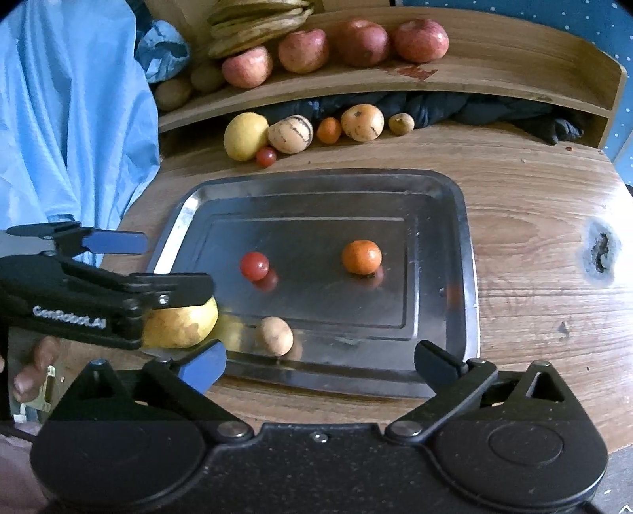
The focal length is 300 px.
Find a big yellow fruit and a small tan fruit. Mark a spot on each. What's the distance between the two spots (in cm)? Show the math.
Big yellow fruit: pixel (182, 324), depth ≈ 20.2 cm
Small tan fruit: pixel (277, 335), depth ≈ 20.3 cm
Difference in the image plane ≈ 7.3 cm
Depth difference = 20.3 − 20.2 = 0.1 cm
Distance = √(difference in the image plane² + depth difference²) = √(7.3² + 0.1²) = 7.3 cm
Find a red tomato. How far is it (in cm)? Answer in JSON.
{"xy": [254, 266], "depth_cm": 24.2}
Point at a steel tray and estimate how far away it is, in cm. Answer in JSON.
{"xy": [467, 237], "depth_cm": 21.7}
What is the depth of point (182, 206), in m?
0.308
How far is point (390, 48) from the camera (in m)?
0.269
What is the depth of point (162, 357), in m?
0.222
